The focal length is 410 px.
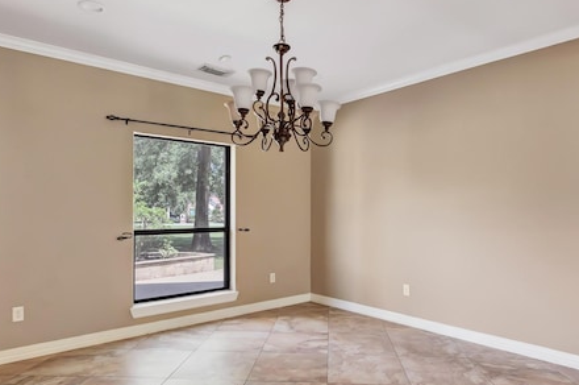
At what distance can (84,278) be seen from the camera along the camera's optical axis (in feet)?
12.0

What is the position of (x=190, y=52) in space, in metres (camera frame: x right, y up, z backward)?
(-0.87, 1.23, -3.60)

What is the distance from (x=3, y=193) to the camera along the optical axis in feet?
10.7

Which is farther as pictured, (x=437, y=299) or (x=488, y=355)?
(x=437, y=299)

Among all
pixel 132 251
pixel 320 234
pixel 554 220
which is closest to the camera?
pixel 554 220

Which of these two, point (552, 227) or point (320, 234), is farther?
point (320, 234)

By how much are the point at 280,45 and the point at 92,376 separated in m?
2.68

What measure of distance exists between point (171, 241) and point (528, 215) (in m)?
3.35

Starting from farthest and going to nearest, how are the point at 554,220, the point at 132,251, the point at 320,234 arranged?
1. the point at 320,234
2. the point at 132,251
3. the point at 554,220

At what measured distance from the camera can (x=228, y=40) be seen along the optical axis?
3.35 meters

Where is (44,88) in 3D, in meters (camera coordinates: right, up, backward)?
(-2.06, 0.87, -3.48)

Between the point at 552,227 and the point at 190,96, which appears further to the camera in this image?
the point at 190,96

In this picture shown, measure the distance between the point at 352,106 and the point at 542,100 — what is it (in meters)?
2.11

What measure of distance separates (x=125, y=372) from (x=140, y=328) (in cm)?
93

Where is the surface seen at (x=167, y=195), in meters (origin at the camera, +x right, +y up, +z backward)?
(-1.26, -0.04, -4.26)

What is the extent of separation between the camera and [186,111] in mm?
4318

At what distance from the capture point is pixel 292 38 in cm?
331

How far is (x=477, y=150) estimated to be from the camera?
3.73 metres

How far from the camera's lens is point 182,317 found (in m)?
4.21

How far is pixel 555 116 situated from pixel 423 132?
47.9 inches

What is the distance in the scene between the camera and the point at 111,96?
12.6 feet

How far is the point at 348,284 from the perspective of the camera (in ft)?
16.0

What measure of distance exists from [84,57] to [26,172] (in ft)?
3.69
